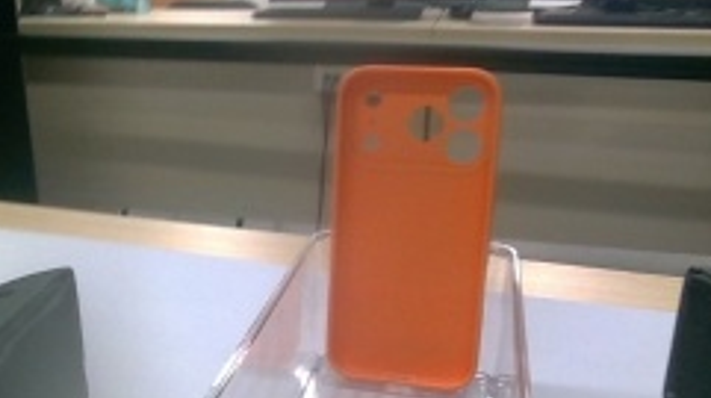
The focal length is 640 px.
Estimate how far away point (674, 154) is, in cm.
139.0
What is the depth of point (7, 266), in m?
0.455
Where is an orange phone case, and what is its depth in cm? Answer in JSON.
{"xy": [417, 113], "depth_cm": 29.9}
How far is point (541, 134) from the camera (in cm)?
144.7
